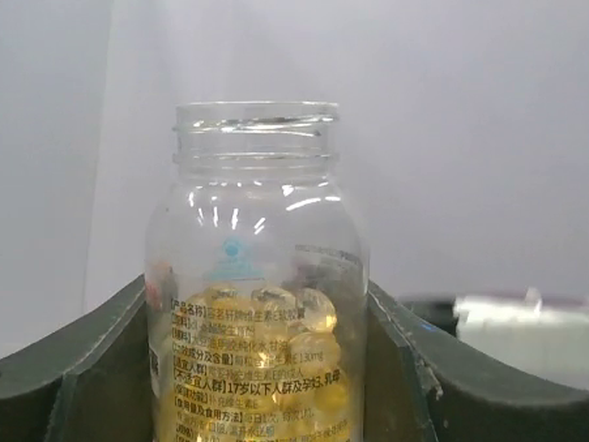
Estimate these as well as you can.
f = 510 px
Give an estimate of the distance between the spot at pixel column 146, row 47 and the spot at pixel column 131, row 335. Report lengths in cm. Answer: 63.6 cm
What is the distance between the camera and the spot at pixel column 389, row 441 (cm)? Answer: 9.7 cm
Looking at this photo, would you say the spot at pixel column 131, row 335 is nearer to the camera than the spot at pixel column 415, row 277? Return a boolean. Answer: true
distance from camera to the spot at pixel column 73, row 283 (cm)? Answer: 74.9 cm
